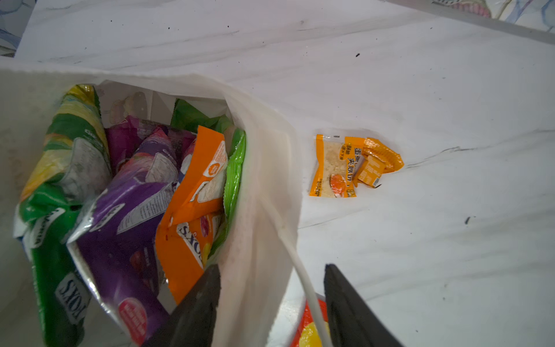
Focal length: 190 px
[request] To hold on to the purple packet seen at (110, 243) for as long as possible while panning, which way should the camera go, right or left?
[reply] left
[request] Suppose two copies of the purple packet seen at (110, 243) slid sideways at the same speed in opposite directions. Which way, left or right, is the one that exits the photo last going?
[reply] right
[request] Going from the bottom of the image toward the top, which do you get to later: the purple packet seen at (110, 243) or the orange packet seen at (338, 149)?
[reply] the orange packet
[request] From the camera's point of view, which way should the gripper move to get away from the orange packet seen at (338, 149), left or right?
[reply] left
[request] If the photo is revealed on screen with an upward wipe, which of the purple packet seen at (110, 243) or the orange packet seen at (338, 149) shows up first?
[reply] the purple packet
